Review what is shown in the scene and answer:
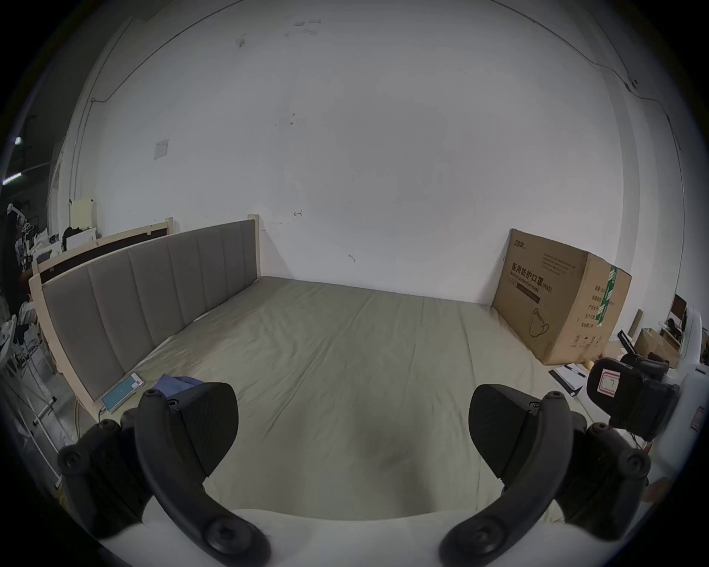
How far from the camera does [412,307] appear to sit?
102.0cm

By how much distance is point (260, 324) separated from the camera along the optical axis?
2.446ft

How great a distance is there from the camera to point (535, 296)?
2.445ft

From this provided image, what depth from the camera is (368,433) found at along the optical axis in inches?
15.43

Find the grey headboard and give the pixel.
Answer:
(153, 287)

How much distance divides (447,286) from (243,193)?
1.354 m

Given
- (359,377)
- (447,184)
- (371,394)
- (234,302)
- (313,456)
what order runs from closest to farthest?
(313,456) < (371,394) < (359,377) < (234,302) < (447,184)

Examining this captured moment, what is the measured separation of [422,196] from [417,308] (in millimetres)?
587

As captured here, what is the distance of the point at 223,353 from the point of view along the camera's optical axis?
22.09 inches

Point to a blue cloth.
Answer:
(174,384)

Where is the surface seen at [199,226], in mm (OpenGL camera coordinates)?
(-1112, 418, -1200)

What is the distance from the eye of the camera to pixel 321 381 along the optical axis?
1.728ft

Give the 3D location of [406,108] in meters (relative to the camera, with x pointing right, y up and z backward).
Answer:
(0.274, 0.939, -0.838)

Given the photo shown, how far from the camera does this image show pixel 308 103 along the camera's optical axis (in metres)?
0.872

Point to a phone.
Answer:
(121, 390)

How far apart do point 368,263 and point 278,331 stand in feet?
2.096

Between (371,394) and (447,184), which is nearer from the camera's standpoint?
(371,394)

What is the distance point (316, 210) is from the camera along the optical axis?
110.0 centimetres

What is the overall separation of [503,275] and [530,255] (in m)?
0.266

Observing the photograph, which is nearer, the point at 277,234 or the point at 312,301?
the point at 312,301
